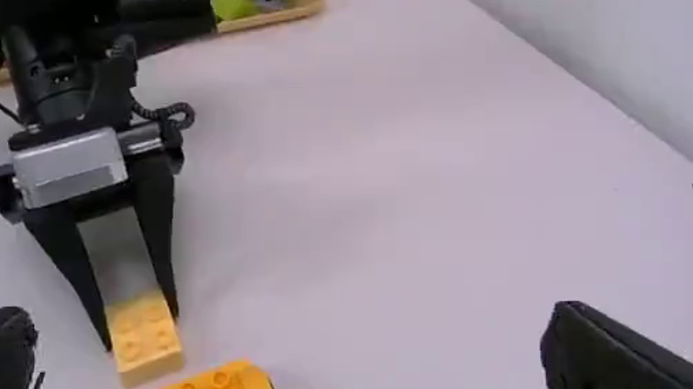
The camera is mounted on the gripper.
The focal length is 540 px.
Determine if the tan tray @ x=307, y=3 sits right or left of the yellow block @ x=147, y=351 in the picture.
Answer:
right
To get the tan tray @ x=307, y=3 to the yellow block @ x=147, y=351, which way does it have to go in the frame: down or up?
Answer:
down
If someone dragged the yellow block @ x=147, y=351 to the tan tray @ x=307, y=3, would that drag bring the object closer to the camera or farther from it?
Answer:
farther
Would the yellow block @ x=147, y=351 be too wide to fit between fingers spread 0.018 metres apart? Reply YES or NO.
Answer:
YES
